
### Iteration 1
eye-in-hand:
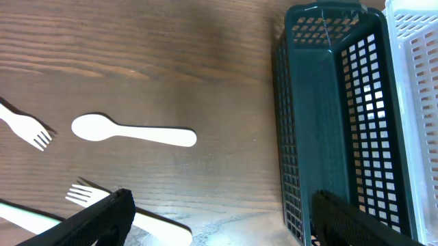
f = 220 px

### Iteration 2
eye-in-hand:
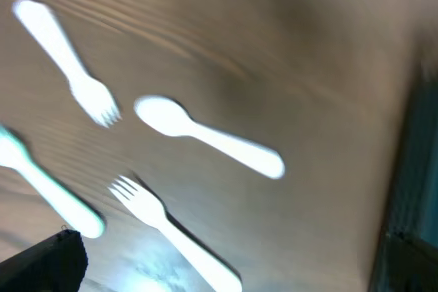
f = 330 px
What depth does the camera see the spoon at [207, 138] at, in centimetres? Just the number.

34.1

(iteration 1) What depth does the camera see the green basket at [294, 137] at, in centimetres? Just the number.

23.6

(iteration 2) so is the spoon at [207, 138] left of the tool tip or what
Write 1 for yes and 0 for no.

1

